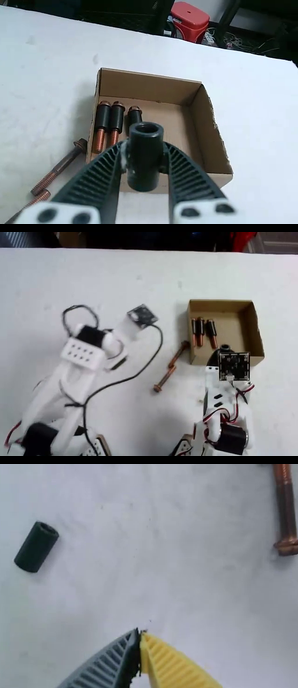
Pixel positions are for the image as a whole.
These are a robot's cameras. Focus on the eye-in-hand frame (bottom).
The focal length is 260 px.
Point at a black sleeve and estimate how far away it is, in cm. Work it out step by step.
Position in the image: (35, 547)
Edges: (23, 570), (49, 525)
Size in the image = sqrt((49 - 23)^2 + (570 - 525)^2) = 52 px
Physical size ≈ 4.2 cm
Depth = focal length * physical size / size in the image = 260 * 4.2 / 52 = 21.0 cm
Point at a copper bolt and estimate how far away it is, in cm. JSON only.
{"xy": [284, 505], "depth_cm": 18.2}
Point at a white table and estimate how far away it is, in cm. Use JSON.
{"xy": [163, 571], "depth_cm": 21.3}
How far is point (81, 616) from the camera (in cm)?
23.1
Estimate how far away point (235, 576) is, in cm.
20.5
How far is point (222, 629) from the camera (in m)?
0.21
